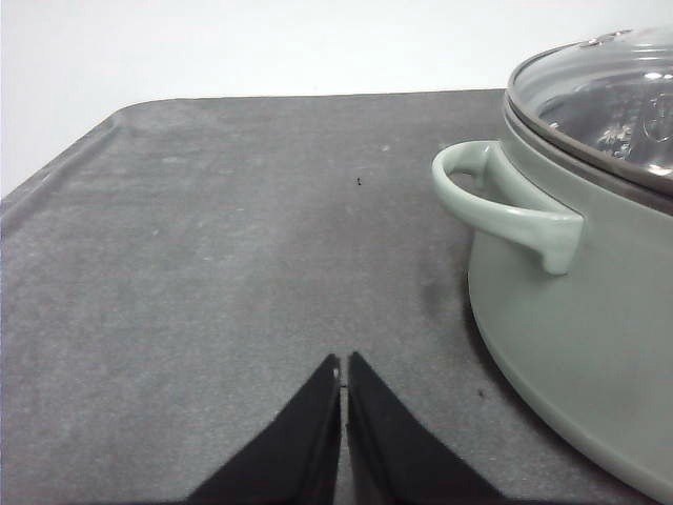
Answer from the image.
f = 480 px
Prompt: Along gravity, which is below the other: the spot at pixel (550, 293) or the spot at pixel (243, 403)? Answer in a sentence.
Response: Of the spot at pixel (550, 293) and the spot at pixel (243, 403), the spot at pixel (243, 403) is lower.

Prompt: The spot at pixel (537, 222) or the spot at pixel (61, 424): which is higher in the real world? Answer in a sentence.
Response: The one that's higher is the spot at pixel (537, 222).

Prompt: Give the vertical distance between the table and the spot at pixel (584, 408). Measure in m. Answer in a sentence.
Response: Measured up from the table, the spot at pixel (584, 408) is at 0.05 meters.

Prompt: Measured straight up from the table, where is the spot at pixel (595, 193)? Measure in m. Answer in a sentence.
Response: Measured up from the table, the spot at pixel (595, 193) is at 0.14 meters.

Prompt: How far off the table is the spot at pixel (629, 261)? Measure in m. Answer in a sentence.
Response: Relative to the table, the height of the spot at pixel (629, 261) is 0.12 meters.

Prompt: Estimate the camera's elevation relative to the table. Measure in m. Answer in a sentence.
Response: The camera is 0.21 meters above the table.

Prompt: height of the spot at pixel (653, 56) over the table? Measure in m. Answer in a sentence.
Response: Relative to the table, the height of the spot at pixel (653, 56) is 0.14 meters.

